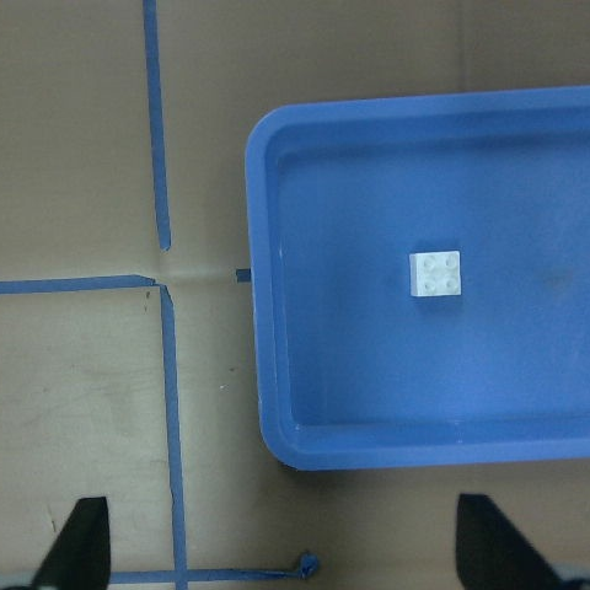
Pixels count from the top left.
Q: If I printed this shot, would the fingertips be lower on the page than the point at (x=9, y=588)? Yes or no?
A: no
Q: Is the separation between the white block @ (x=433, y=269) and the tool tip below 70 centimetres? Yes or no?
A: yes
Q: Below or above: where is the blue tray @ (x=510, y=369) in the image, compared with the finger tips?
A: above
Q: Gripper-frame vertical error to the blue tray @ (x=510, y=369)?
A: down 3.3 centimetres
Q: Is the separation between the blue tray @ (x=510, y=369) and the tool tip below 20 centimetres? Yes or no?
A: no
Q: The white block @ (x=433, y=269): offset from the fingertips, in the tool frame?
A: right 13.5 centimetres, then up 4.6 centimetres, then forward 29.4 centimetres
